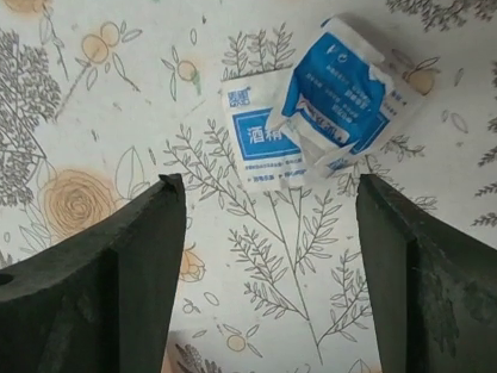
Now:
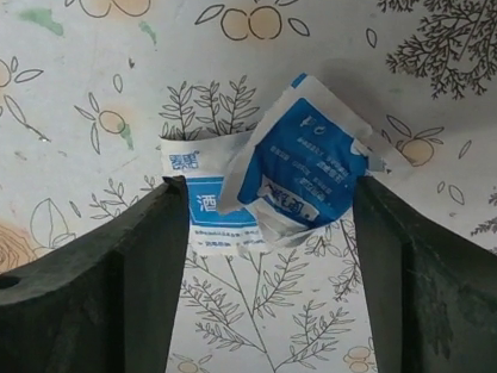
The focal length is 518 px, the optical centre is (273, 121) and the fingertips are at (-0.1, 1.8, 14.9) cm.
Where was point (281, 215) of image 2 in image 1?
[319, 135]
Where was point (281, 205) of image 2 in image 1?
[318, 125]
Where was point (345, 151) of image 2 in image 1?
[365, 79]
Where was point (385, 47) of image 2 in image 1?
out of view
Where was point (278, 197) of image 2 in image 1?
[310, 121]
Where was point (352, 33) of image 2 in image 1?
out of view
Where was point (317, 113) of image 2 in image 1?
[339, 43]
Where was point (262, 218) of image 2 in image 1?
[303, 143]
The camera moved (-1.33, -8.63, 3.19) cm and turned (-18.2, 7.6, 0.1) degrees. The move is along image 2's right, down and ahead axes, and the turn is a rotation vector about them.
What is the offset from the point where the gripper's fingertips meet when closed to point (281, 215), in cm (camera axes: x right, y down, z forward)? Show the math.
Match in image 1: (319, 135)
Lens distortion: small
Without the rotation = (319, 135) rotated by (18.2, -7.6, -0.1) degrees = (250, -34)
Disparity in y = -34 − 215 = -249 px
Pixels from centre = -34 − 121 = -155 px
Depth = (focal length × move down − pixels from centre × move ahead) / disparity = (518 × (-8.63) − (-155) × 3.19) / (-249) = (-4470.34 − (-494.45)) / (-249) = -3975.89 / (-249) = 16.0 cm
Right of the camera = (x − centre x) × depth / focal length = (281 − 273) × 16.0 / 518 = 0.2 cm
Down from the camera = (y − centre y) × depth / focal length = (215 − 121) × 16.0 / 518 = 2.9 cm
From the fingertips = (right, down, depth) − fingertips = (0.2, 2.9, 16.0) − (-0.1, 1.8, 14.9) = (0.3, 1.1, 1.1) cm
If I closed now, would that point be between the fingertips? maybe
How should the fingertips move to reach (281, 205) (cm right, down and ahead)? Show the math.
Match in image 1: (318, 125)
Lens distortion: small
Without the rotation = (318, 125) rotated by (18.2, -7.6, -0.1) degrees = (249, -45)
Disparity in y = -45 − 205 = -250 px
Pixels from centre = -45 − 121 = -166 px
Depth = (focal length × move down − pixels from centre × move ahead) / disparity = (518 × (-8.63) − (-166) × 3.19) / (-250) = (-4470.34 − (-529.54)) / (-250) = -3940.8 / (-250) = 15.8 cm
Right of the camera = (x − centre x) × depth / focal length = (281 − 273) × 15.8 / 518 = 0.2 cm
Down from the camera = (y − centre y) × depth / focal length = (205 − 121) × 15.8 / 518 = 2.6 cm
From the fingertips = (right, down, depth) − fingertips = (0.2, 2.6, 15.8) − (-0.1, 1.8, 14.9) = (0.3, 0.8, 0.9) cm
If I closed now, would that point be between the fingertips? maybe
